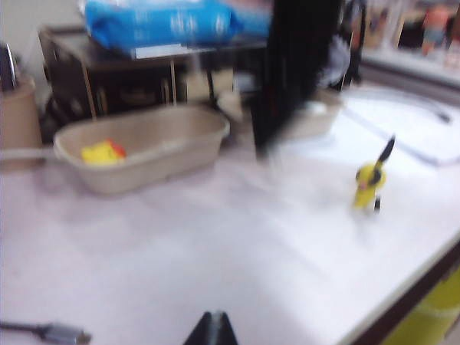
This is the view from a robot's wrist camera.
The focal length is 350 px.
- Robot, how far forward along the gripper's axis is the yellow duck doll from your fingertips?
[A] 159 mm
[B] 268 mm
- B
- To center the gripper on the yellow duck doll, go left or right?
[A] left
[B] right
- A
